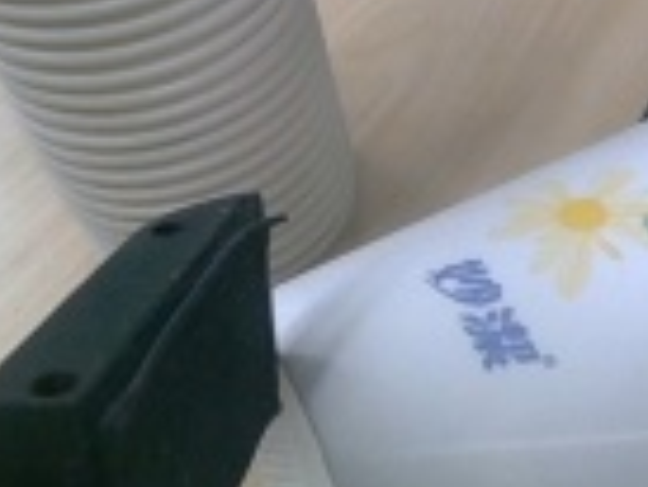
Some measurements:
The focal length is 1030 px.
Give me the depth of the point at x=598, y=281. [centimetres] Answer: 9.5
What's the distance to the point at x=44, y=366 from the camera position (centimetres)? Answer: 7.4
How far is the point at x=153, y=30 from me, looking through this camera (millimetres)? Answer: 208
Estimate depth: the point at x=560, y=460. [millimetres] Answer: 91
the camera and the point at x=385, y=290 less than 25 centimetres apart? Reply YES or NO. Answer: YES.
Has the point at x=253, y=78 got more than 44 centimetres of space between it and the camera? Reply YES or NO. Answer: NO.
